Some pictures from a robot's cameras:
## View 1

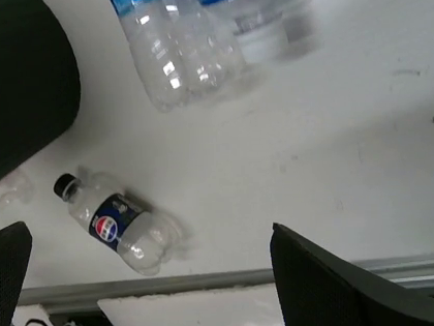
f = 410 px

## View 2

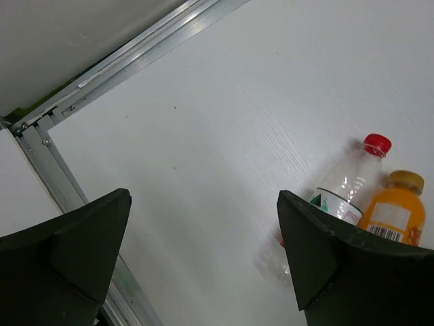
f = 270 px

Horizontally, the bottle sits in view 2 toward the right.
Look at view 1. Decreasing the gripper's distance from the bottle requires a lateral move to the left.
